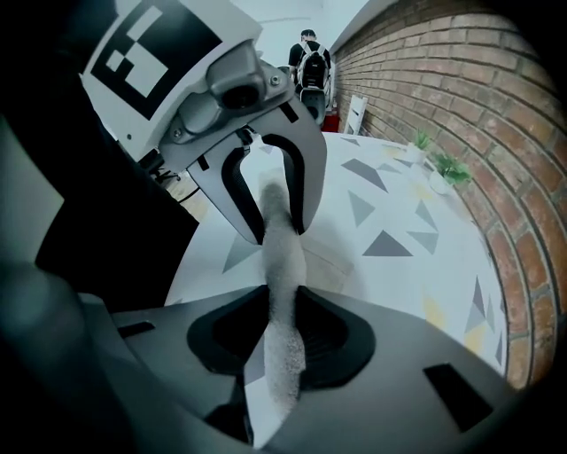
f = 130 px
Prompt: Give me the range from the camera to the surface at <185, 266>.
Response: 6.3 inches

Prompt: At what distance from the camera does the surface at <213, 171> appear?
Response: 3.5 inches

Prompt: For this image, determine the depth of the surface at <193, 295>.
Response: 5.3 inches

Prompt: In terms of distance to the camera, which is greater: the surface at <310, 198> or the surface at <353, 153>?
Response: the surface at <353, 153>

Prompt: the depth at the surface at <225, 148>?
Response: 3.2 inches

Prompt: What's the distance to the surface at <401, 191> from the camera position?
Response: 8.6 inches

